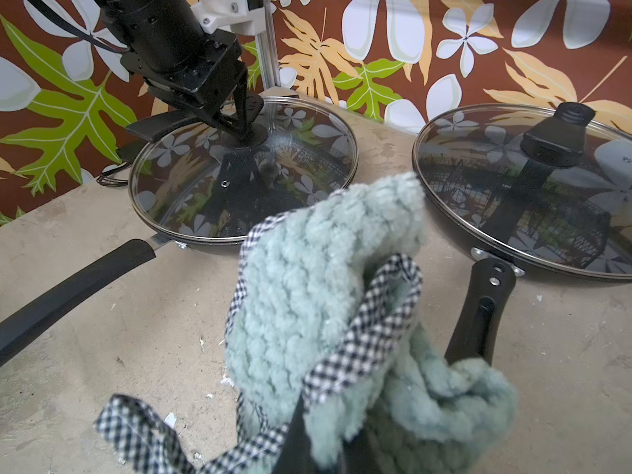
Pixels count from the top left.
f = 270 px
Q: Please report the distance between the lens and the pan handle near [47, 303]. I need it in inches. Reply in plain English.
A: 8.9 in from the camera.
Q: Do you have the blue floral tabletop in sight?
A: no
Q: Along the viewing direction, how far away is point [559, 374], in inches? Reply in plain English.
A: That's 10.4 in.
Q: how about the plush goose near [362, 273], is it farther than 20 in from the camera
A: This image doesn't seem to have a plush goose in it.
